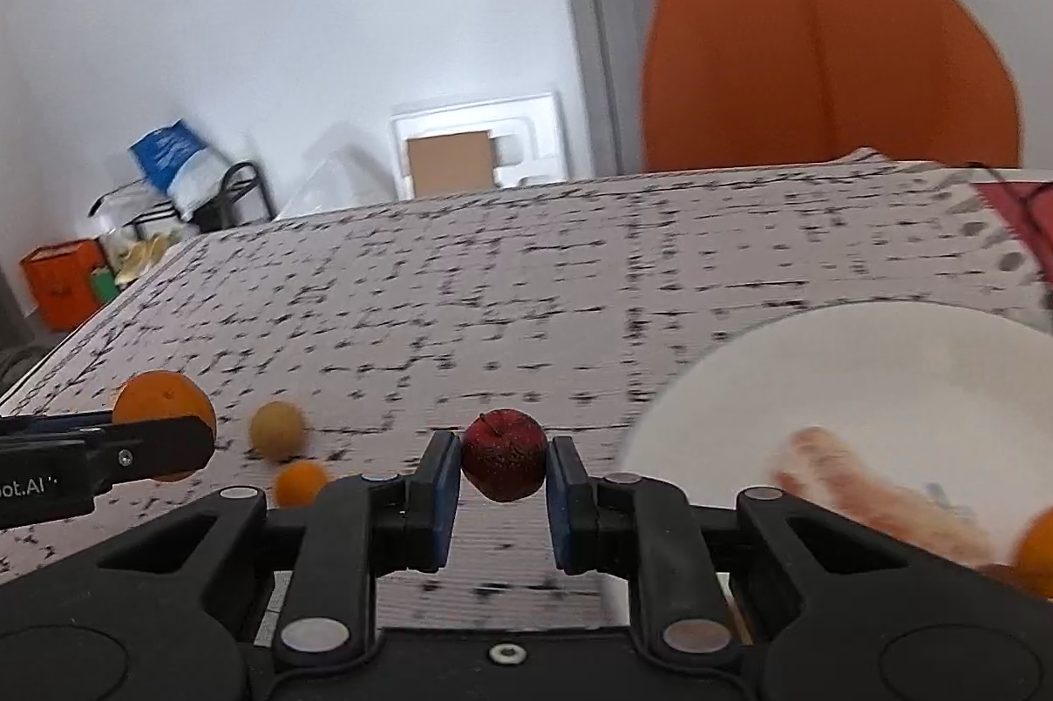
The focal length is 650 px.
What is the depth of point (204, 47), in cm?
174.3
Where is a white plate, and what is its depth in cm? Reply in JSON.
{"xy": [970, 403], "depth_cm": 20.2}
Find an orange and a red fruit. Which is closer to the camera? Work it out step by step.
Orange: at (152, 395), depth ≈ 20.7 cm
Red fruit: at (506, 447), depth ≈ 13.0 cm
Comparison: 13.0 < 20.7
Answer: red fruit
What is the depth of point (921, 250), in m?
0.325
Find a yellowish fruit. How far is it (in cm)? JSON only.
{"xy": [278, 427], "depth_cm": 27.3}
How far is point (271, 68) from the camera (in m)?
1.753
